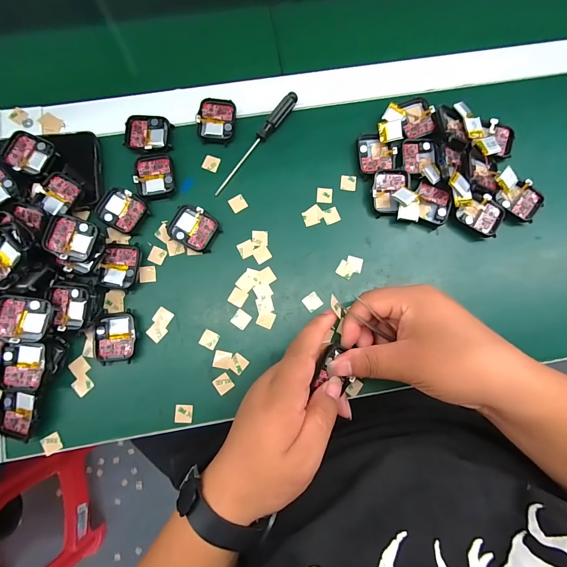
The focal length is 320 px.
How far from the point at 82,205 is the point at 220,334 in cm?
18.4

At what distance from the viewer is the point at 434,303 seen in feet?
0.776

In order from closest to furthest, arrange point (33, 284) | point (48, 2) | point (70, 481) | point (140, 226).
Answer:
1. point (33, 284)
2. point (140, 226)
3. point (48, 2)
4. point (70, 481)

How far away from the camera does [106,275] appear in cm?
29.8

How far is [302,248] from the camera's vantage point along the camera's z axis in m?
0.319

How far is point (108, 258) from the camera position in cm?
30.3

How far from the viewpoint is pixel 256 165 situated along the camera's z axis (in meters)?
0.329

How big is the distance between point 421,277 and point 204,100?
0.930 ft

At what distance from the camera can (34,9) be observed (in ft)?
1.667

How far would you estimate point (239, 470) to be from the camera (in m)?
0.224

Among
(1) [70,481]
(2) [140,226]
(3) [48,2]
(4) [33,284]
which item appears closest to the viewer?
(4) [33,284]

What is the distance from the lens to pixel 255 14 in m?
0.927

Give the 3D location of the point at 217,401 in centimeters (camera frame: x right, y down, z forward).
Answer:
(-6.1, 10.8, 29.4)

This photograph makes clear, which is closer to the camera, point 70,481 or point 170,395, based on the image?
point 170,395

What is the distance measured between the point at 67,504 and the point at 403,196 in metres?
1.028

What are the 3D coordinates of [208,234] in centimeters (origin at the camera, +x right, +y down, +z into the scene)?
(-7.3, -4.7, 31.2)

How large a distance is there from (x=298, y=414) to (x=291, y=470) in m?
0.035

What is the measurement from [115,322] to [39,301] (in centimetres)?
6.1

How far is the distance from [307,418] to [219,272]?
157 millimetres

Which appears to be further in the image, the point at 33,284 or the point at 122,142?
the point at 122,142

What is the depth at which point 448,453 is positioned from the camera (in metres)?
0.251

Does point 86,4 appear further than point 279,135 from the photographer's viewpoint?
Yes

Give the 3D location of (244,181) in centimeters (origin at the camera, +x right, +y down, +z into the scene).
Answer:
(-3.9, -10.4, 32.7)
